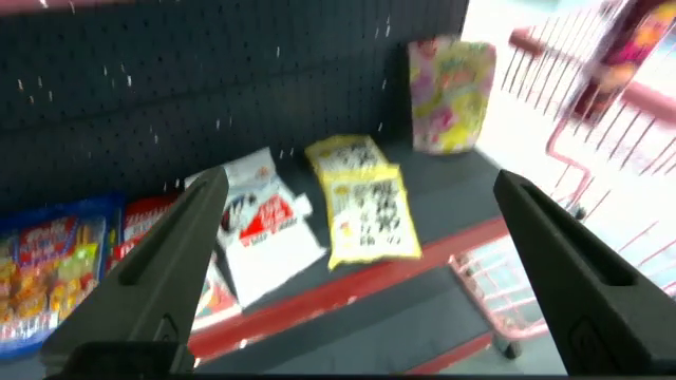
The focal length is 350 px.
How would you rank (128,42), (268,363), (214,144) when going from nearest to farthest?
(128,42)
(214,144)
(268,363)

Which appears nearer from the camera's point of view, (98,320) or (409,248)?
(98,320)

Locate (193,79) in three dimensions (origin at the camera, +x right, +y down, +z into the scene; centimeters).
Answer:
(-21.7, -17.6, 51.6)

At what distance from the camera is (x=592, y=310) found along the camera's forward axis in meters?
0.076

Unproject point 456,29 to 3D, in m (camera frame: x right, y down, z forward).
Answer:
(0.221, -0.311, 0.638)

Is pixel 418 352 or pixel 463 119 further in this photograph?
pixel 418 352

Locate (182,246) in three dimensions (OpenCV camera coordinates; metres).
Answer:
(-0.041, 0.013, 0.090)

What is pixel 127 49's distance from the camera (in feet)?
1.509

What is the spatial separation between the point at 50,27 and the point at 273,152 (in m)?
0.349

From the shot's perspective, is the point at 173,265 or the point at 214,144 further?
the point at 214,144

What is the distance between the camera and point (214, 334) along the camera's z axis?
0.433 metres

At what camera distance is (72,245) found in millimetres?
482

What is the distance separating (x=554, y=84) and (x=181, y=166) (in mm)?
636

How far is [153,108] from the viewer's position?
0.518 meters

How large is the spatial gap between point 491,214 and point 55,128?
2.180ft

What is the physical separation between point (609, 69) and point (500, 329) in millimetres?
590

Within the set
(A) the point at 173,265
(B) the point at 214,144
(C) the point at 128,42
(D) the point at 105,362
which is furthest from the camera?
(B) the point at 214,144

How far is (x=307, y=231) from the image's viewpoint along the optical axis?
1.653 feet

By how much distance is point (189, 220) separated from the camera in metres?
0.099

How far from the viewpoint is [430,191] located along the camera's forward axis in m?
0.594

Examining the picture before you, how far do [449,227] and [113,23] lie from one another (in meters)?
0.545

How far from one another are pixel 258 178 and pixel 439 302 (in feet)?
1.889

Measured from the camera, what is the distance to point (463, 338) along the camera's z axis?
0.808 meters
